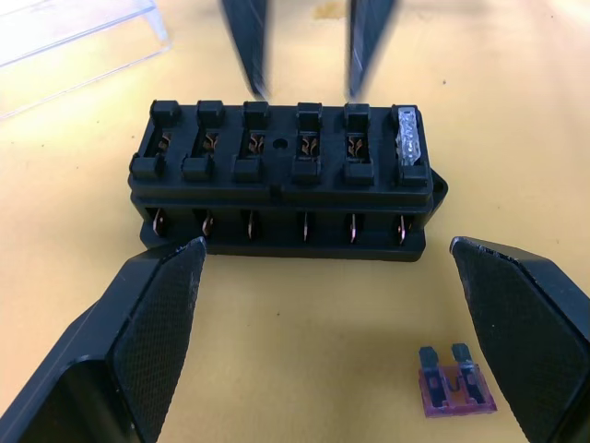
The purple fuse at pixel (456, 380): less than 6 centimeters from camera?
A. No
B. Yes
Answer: A.
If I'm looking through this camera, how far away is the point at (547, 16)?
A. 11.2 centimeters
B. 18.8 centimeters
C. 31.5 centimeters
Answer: B.
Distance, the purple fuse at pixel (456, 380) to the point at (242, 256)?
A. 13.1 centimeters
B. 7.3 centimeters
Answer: B.
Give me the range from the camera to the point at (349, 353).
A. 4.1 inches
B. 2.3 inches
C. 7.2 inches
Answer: A.
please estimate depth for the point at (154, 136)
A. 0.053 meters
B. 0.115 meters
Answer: B.
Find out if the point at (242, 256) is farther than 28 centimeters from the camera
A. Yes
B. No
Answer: B.
